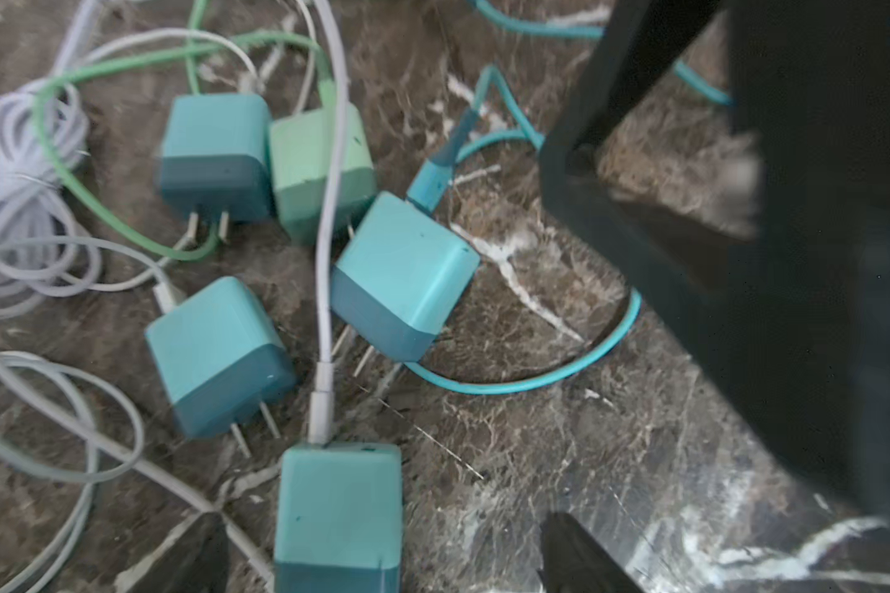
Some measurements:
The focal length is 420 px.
Is the plug @ (339, 526) beyond where the jaws end up after a 0.061 m advance along their pointing direction? Return a boolean.
Answer:
false
right of the claw: the plug @ (339, 526)? Return a boolean.
Answer:
false
